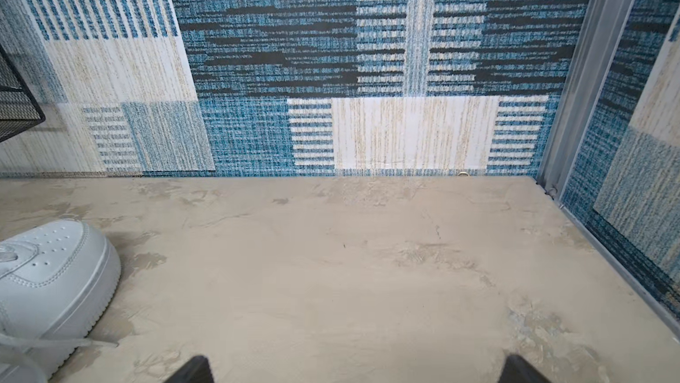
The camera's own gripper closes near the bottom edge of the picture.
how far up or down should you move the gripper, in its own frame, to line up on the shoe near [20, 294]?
down: 6.5 cm
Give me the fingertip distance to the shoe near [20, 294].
27.6 cm
